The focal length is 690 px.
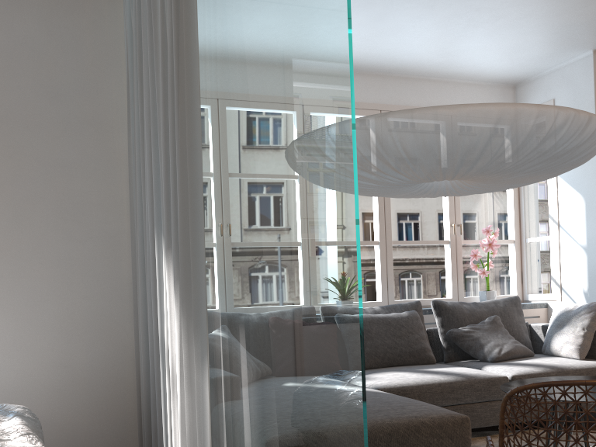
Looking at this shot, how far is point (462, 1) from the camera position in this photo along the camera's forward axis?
4495 millimetres

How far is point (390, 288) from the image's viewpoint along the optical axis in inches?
224

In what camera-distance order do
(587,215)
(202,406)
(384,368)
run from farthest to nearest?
(587,215) > (384,368) > (202,406)

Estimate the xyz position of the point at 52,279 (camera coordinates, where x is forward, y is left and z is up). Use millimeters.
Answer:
(3902, 1383, -320)

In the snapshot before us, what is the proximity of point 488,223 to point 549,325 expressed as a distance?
50.0 m

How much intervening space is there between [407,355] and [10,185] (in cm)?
273

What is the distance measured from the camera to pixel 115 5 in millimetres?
4202

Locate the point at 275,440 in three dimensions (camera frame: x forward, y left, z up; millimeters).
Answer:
(1917, 64, -620)

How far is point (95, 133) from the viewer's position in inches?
161

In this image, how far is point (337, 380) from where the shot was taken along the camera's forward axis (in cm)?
151

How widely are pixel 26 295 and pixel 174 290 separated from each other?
1.58m

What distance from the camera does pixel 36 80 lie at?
4.00 m

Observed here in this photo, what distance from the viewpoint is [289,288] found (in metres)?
1.81

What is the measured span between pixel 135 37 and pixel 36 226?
1.18 metres

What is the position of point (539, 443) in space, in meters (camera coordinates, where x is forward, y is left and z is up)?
(3.99, -1.46, -1.32)

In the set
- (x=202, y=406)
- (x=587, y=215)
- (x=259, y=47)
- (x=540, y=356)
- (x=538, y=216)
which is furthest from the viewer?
(x=538, y=216)

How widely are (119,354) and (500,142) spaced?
2.50m

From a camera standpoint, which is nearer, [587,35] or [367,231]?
[587,35]

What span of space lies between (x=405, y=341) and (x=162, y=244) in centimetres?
230

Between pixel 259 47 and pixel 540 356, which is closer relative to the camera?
pixel 259 47

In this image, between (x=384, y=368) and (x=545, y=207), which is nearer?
(x=384, y=368)

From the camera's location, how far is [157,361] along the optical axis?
3.09m

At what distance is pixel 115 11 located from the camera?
13.8ft
